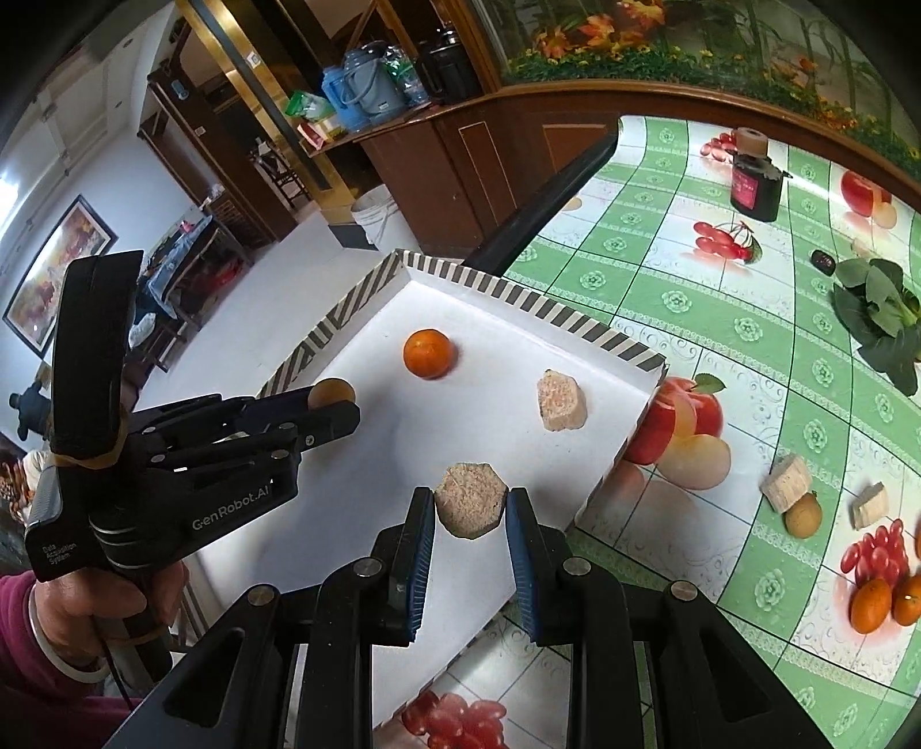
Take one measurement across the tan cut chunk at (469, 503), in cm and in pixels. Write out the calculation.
True size ≈ 2.6 cm
Edges: (468, 538), (472, 464)
Size in pixels = √((472 − 468)² + (538 − 464)²) = 74 px
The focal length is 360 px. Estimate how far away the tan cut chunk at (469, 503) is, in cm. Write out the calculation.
Distance = focal length × true size ÷ size in pixels = 360 × 2.6 ÷ 74 = 12.6 cm
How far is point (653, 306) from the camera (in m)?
0.223
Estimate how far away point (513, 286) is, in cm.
21.3
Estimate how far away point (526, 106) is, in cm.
85.4
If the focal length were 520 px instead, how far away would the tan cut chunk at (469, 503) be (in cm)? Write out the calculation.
Distance = focal length × true size ÷ size in pixels = 520 × 2.6 ÷ 74 = 18.3 cm
